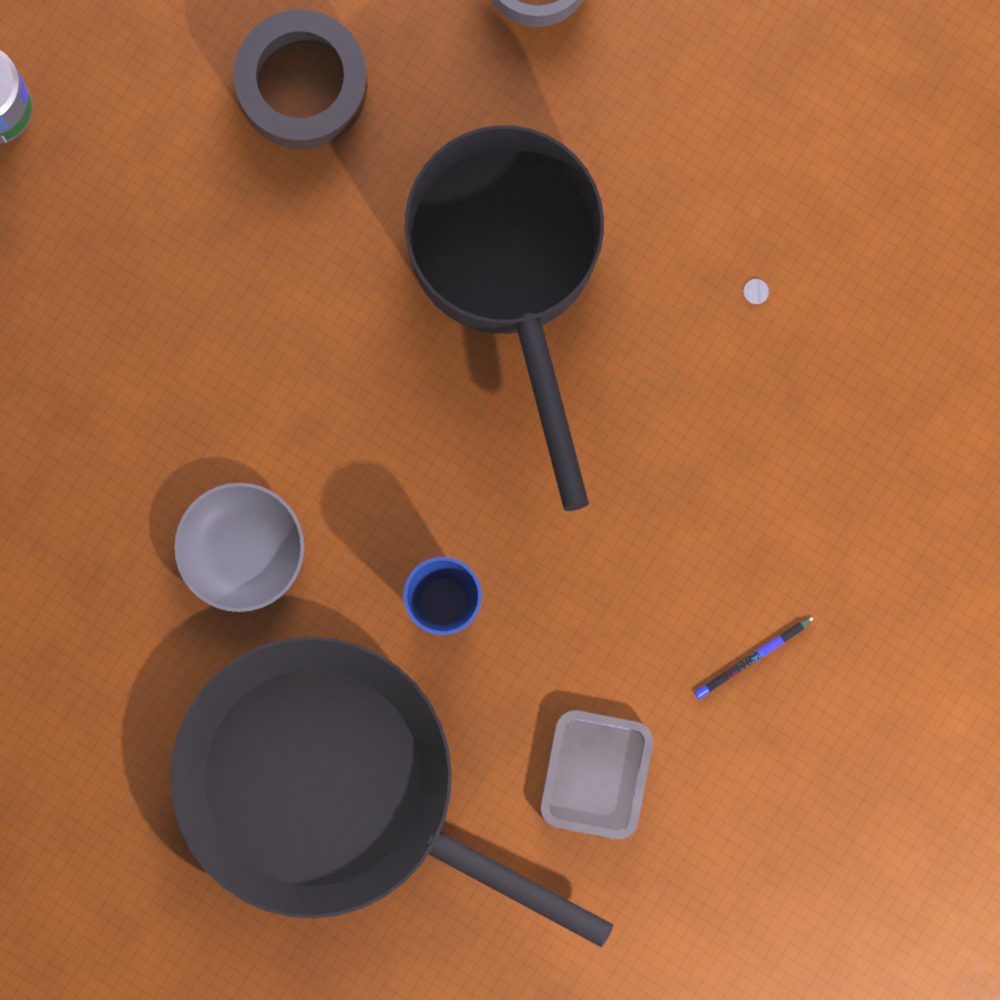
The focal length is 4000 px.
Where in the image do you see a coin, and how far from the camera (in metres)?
[756, 291], 3.491 metres

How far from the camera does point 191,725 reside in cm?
342.0

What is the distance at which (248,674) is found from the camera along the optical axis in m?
3.438

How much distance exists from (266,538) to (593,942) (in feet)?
1.477

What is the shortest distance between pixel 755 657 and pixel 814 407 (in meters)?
0.225

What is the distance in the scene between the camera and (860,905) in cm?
345.1

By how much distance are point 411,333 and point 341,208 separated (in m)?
0.126

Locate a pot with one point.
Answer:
(510, 253)

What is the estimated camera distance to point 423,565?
3380 millimetres

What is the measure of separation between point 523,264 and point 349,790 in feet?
1.580

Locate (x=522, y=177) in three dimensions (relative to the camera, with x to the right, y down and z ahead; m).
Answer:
(0.020, -0.282, 3.495)

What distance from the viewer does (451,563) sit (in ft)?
11.121

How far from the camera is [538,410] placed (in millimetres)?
3382

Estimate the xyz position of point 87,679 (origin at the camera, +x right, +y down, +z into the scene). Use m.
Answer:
(-0.357, 0.155, 3.459)

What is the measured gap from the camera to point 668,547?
3474mm

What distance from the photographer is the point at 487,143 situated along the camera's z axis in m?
3.463
